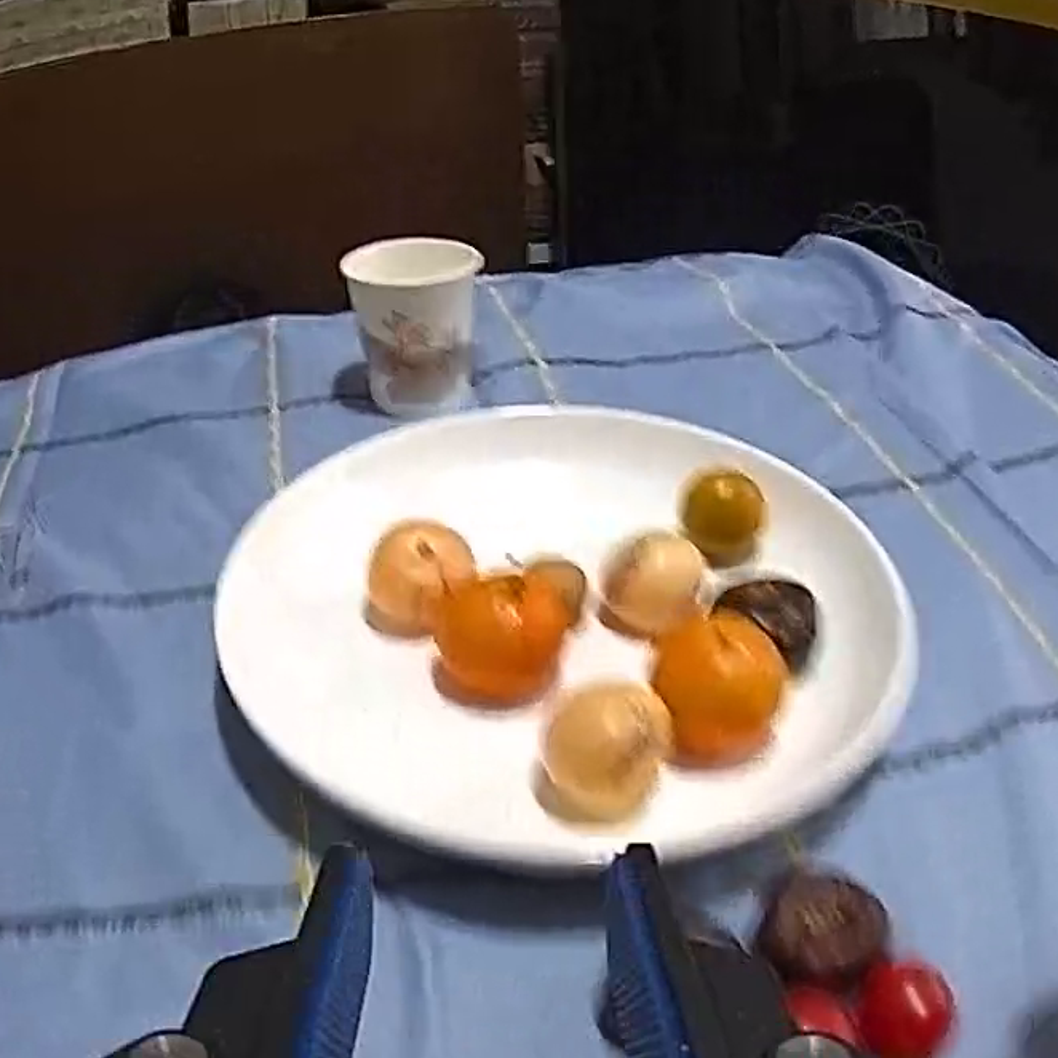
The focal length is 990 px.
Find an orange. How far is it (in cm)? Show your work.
Position in the image: (723, 673)
Edge pixels: (698, 616), (746, 756)
Size in the image = sqrt((746 - 698)**2 + (756 - 616)**2) = 148 px
Physical size ~ 4.8 cm
Depth = focal length * physical size / size in the image = 990 * 4.8 / 148 = 32.1 cm
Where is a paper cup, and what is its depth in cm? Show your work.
Position in the image: (403, 285)
Edge pixels: (360, 336), (470, 314)
Size in the image = sqrt((470 - 360)**2 + (336 - 314)**2) = 112 px
Physical size ~ 5.8 cm
Depth = focal length * physical size / size in the image = 990 * 5.8 / 112 = 51.3 cm
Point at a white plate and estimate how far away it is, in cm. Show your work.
Position in the image: (341, 702)
Edge pixels: (216, 638), (914, 638)
Size in the image = 914 - 216 = 698 px
Physical size ~ 24.7 cm
Depth = focal length * physical size / size in the image = 990 * 24.7 / 698 = 35.0 cm
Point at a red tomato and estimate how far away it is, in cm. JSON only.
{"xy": [910, 1014], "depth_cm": 23.1}
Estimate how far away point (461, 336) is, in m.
0.502
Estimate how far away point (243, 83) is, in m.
1.099
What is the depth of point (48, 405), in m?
0.553
